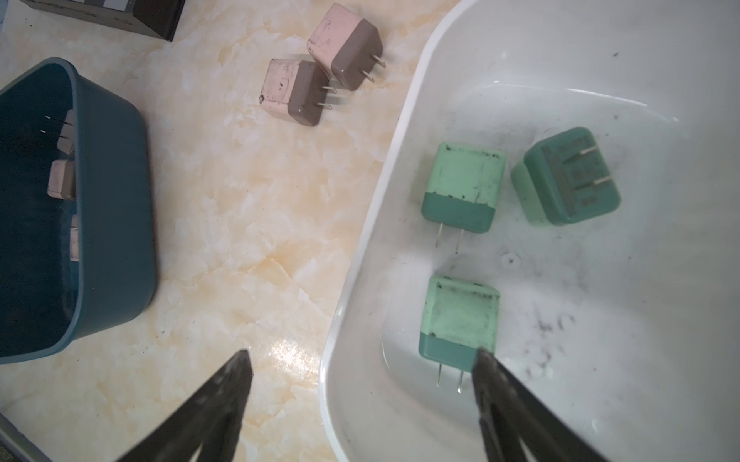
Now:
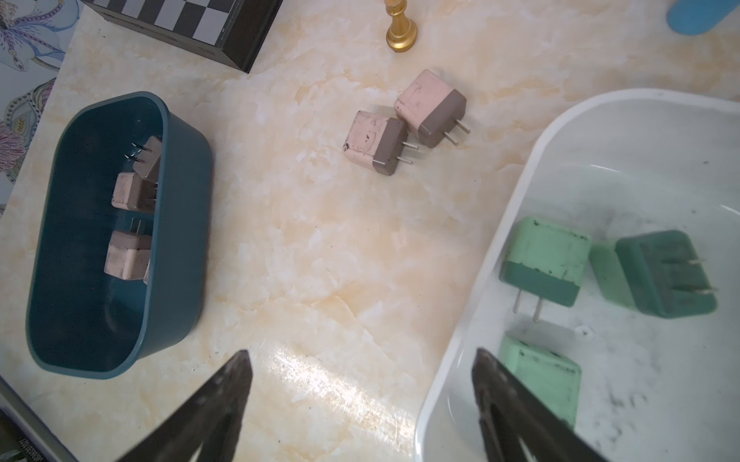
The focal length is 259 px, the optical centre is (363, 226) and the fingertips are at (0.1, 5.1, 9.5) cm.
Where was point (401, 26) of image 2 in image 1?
out of view
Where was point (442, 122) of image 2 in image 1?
[353, 56]
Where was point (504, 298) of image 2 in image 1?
[431, 236]
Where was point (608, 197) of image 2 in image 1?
[529, 114]
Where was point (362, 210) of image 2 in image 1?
[290, 167]
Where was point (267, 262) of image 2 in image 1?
[203, 234]
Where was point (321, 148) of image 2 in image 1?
[247, 108]
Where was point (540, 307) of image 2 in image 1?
[461, 238]
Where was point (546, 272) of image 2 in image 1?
[459, 198]
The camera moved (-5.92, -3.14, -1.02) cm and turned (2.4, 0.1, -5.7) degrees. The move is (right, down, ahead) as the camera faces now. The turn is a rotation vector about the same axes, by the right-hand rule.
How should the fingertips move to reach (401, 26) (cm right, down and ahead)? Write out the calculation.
In image 1: out of view, so can't triangulate
Depth by eye ≈ 23.3 cm
Right of the camera ≈ 3.4 cm
Down from the camera ≈ -16.8 cm
Offset = (right, down, depth) - fingertips = (3.4, -16.8, 23.3) - (0.1, 5.1, 9.5) = (3.3, -21.9, 13.8) cm
If I closed now, would that point be between the fingertips? no
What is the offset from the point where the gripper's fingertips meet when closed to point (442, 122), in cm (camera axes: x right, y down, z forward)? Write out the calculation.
In image 1: (353, 56)
Lens distortion: small
With the camera's turn undone = (353, 56) rotated by (-2.4, -0.1, 5.7) degrees = (369, 71)
Parallax in x = 369 - 442 = -73 px
Pixels from centre = 369 - 363 = 6 px
Depth = (focal length * move right - pixels from centre * move ahead) / parallax = (259 * (-5.92) - 6 * (-1.02)) / (-73) = (-1533.28 - (-6.12)) / (-73) = -1527.16 / (-73) = 20.9 cm
Right of the camera ≈ 6.3 cm
Down from the camera ≈ -7.8 cm
Offset = (right, down, depth) - fingertips = (6.3, -7.8, 20.9) - (0.1, 5.1, 9.5) = (6.2, -12.9, 11.4) cm
If I closed now, would that point be between the fingertips? no
